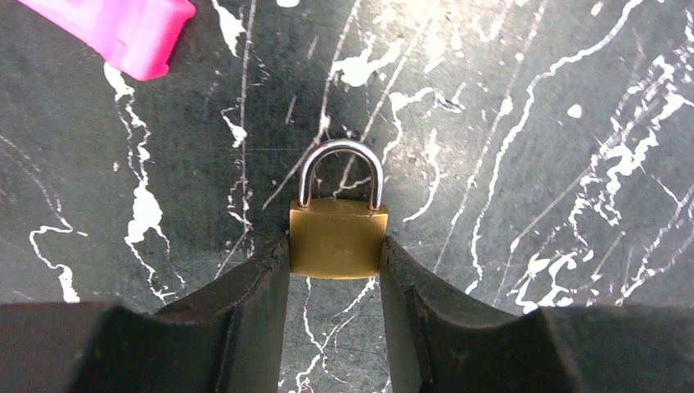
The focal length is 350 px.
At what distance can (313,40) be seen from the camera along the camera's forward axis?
0.11 meters

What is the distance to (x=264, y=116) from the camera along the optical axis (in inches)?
4.84

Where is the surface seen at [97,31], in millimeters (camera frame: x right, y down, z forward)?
(-67, -46, 96)

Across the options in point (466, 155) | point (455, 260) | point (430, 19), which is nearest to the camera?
point (430, 19)

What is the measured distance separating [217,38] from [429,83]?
0.07m

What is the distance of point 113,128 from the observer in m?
0.12

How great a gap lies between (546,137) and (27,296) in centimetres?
23.0

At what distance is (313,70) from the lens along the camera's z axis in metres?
0.12

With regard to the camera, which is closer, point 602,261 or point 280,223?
point 280,223

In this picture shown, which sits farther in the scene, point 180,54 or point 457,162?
point 457,162

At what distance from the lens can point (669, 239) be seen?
163mm

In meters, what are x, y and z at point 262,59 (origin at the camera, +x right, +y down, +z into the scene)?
(-0.025, -0.045, 0.114)

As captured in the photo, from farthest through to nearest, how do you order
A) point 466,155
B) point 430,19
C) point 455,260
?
point 455,260 > point 466,155 > point 430,19

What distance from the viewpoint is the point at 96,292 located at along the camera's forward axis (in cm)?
15.8

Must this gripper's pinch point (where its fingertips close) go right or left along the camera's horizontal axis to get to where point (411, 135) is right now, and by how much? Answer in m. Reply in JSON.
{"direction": "right", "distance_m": 0.028}

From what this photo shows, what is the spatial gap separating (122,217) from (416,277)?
0.383 feet

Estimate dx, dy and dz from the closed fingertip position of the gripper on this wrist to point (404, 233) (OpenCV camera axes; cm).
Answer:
(3.0, -0.3, 0.2)

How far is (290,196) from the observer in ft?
0.46

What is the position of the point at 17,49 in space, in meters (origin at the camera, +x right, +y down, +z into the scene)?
(-0.099, -0.046, 0.108)

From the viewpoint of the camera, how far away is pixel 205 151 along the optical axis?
0.13 metres

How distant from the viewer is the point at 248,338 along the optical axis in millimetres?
72

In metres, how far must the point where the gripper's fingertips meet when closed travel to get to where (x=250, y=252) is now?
0.04

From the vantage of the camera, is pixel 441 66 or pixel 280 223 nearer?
pixel 441 66

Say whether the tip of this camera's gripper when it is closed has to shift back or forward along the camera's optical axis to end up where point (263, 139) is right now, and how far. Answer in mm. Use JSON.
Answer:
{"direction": "back", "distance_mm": 22}

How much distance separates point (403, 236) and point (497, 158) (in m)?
0.05

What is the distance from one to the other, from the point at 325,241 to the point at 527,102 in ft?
0.29

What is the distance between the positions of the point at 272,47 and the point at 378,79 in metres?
0.04
